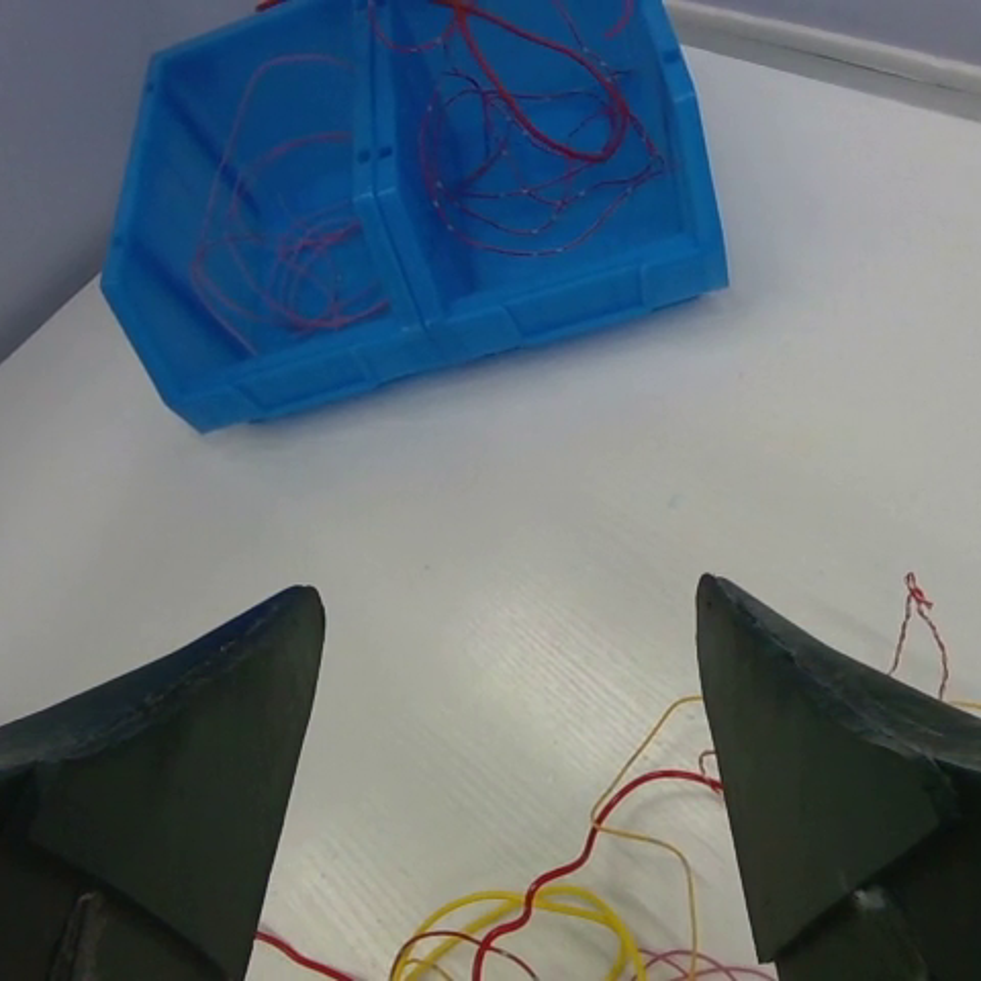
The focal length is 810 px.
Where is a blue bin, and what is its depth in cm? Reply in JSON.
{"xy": [293, 270], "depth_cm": 53.4}
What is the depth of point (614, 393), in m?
0.423
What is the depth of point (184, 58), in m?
0.493
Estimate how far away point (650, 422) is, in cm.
40.8
